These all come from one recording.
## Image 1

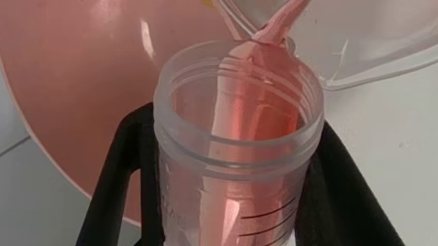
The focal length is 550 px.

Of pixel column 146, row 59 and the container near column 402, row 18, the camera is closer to the container near column 402, row 18.
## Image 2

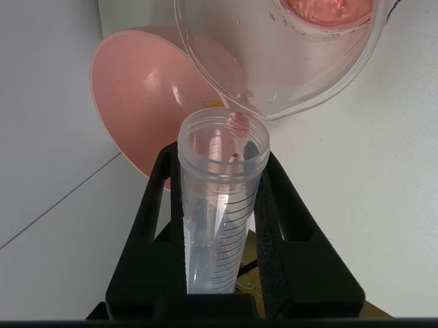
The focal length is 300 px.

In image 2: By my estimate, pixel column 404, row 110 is 0.209 metres from the camera.
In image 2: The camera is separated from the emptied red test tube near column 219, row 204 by 0.108 metres.
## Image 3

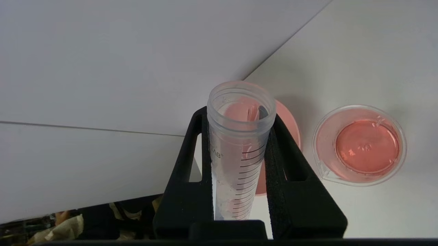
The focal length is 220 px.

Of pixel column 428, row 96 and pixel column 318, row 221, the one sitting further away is pixel column 428, row 96.
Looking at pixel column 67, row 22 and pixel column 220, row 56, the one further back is pixel column 220, row 56.
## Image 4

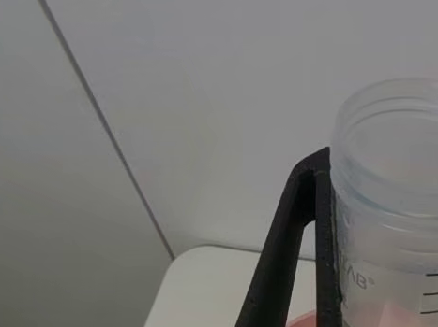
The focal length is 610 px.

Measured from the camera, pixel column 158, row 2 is 0.311 metres away.
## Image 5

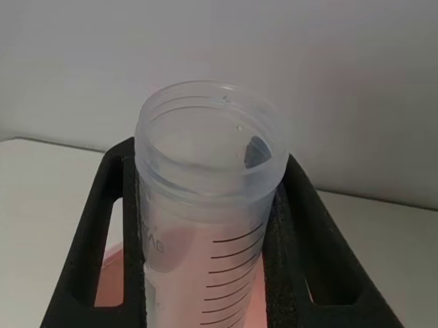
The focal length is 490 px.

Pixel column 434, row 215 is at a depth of 0.307 metres.
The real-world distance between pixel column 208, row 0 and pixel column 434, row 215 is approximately 0.195 metres.
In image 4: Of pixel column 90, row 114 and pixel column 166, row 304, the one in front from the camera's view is pixel column 90, row 114.
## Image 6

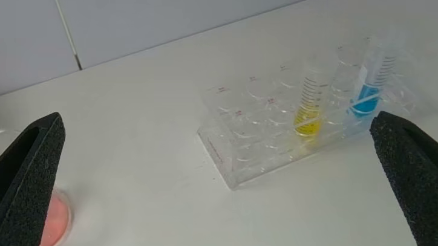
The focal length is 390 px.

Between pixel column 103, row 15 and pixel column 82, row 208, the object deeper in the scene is pixel column 103, row 15.
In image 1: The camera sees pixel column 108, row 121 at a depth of 0.302 metres.
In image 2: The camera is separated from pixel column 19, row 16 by 0.225 metres.
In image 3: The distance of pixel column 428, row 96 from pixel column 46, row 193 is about 0.685 metres.
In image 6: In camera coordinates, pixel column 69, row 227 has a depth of 0.384 metres.
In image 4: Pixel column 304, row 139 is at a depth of 0.358 metres.
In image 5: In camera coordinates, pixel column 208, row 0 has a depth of 0.198 metres.
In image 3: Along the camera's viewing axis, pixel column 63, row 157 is 0.397 metres out.
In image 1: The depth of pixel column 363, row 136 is 0.271 metres.
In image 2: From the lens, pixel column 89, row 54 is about 0.310 metres away.
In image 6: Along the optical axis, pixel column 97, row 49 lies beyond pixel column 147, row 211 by 0.128 metres.
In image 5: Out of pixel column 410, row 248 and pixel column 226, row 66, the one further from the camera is pixel column 410, row 248.
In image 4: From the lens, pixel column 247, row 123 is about 0.364 metres away.
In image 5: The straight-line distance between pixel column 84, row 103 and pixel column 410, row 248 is 0.202 metres.
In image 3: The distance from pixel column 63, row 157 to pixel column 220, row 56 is 0.334 metres.
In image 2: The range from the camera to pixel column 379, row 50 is 0.195 metres.
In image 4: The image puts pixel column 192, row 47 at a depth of 0.328 metres.
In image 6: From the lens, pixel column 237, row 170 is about 0.415 metres away.
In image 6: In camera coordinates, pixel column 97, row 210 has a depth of 0.397 metres.
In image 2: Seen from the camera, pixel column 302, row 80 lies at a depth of 0.231 metres.
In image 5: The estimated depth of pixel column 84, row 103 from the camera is 0.267 metres.
